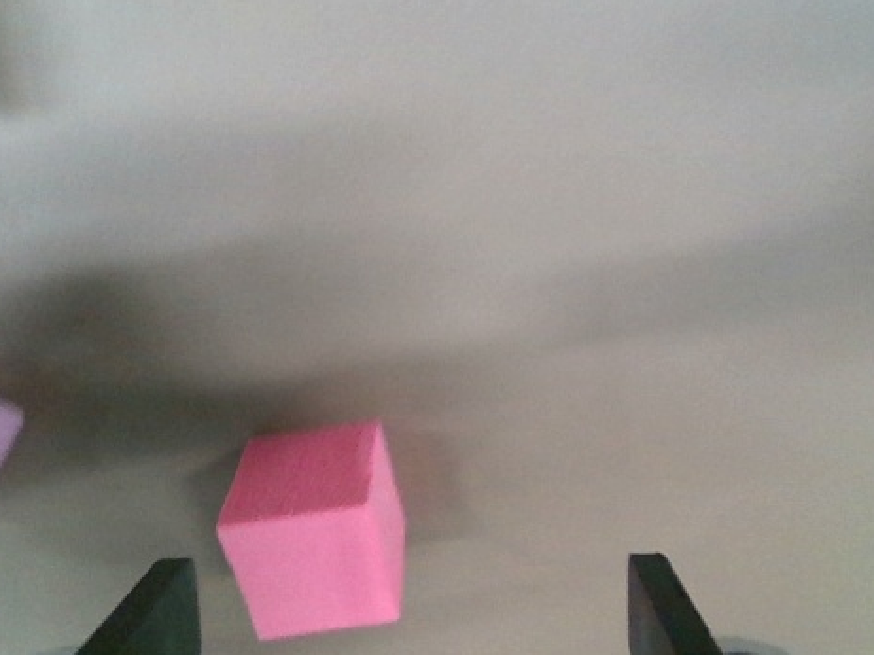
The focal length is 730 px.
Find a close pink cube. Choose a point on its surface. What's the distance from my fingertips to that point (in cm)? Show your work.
Where the fingertips would meet: at (415, 565), depth ≈ 16.4 cm
Close pink cube: at (311, 531), depth ≈ 27.4 cm
Forward = object depth - fingertip depth = 27.4 - 16.4 = 11.0 cm
Right of the fingertips ≈ -4.7 cm
Down from the fingertips ≈ 2.8 cm
Distance = √(forward² + right² + down²) = √(11.0² + (-4.7)² + 2.8²) = 12.3 cm
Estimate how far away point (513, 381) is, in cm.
31.8
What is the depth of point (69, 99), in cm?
26.5
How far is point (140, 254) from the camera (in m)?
0.289
